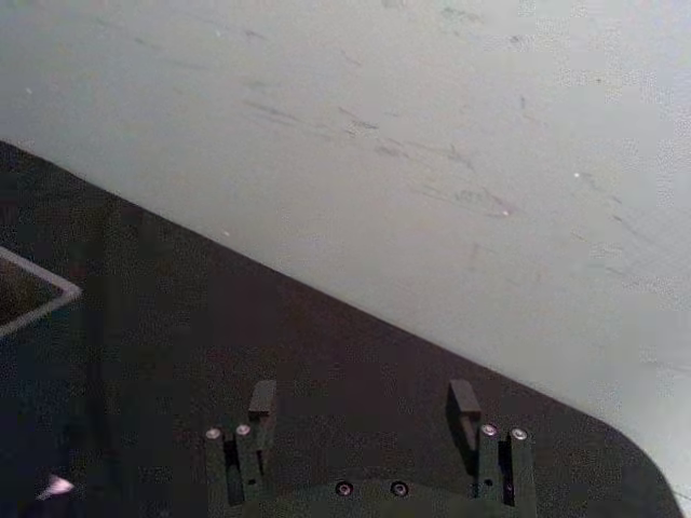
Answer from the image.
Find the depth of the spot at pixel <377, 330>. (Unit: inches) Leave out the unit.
16.8
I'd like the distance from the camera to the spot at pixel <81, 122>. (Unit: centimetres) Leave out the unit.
48.6
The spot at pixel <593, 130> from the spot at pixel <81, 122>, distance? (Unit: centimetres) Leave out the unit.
52.6
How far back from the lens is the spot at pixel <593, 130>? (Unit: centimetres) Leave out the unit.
33.6
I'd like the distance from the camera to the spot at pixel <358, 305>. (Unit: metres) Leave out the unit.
0.462
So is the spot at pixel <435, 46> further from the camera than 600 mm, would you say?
no
